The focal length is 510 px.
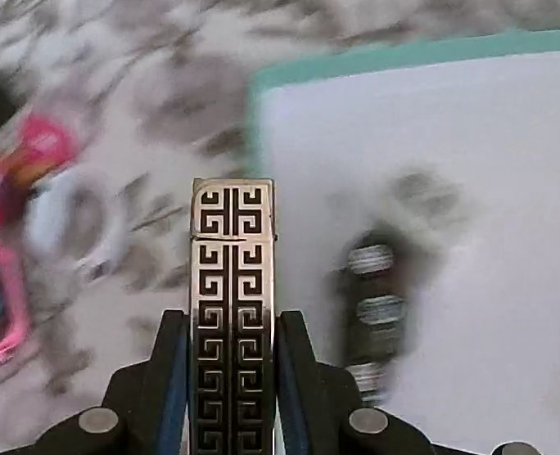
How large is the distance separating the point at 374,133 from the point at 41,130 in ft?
0.572

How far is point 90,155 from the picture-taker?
27.3cm

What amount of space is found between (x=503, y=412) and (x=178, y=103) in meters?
0.230

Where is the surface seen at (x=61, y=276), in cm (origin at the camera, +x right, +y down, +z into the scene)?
(-11.2, 2.7, 24.3)

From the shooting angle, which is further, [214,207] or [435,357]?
[435,357]

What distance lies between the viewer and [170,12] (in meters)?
0.313

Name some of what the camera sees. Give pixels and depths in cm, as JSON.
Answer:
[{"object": "silver lighter", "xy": [232, 337], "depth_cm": 11.1}]

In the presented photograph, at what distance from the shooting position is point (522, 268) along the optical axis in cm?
20.5

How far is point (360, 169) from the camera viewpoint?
238 mm

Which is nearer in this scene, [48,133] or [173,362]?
[173,362]

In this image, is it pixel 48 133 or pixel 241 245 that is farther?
pixel 48 133

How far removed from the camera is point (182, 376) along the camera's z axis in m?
0.101

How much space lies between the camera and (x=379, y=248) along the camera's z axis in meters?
0.188

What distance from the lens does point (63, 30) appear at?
0.312 meters

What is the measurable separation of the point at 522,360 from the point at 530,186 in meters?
0.082

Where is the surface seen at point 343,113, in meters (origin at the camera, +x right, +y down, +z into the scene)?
(0.033, -0.058, 0.252)

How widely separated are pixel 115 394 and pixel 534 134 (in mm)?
226

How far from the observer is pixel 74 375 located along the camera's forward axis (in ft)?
0.721
